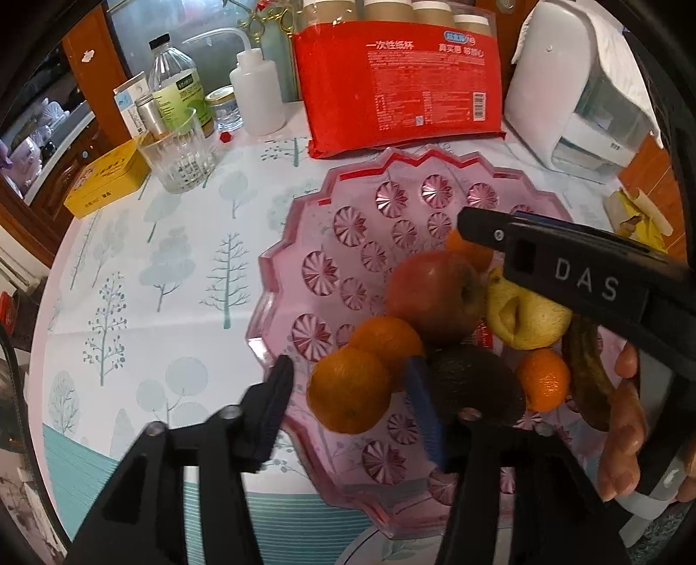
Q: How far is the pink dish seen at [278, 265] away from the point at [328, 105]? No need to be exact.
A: 19 centimetres
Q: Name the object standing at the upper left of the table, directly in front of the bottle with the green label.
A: It is a clear drinking glass.
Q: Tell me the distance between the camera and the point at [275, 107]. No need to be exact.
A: 29 centimetres
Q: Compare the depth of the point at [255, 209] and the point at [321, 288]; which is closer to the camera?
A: The point at [321, 288]
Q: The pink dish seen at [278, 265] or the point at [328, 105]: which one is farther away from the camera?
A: The point at [328, 105]
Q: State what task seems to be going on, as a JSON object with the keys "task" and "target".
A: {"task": "picking up or placing fruit with a hand-held gripper", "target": "fruit in the pink bowl"}
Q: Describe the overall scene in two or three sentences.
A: A scalloped pink bowl of assorted fruit sits on a table with a tree-patterned cover. Behind it are a red package of paper cups, bottles, a drinking glass and a white dispenser. Black gripper parts and a hand holding a device are in the foreground.
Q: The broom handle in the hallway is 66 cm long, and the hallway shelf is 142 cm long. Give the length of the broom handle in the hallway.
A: The broom handle is 66 cm long.
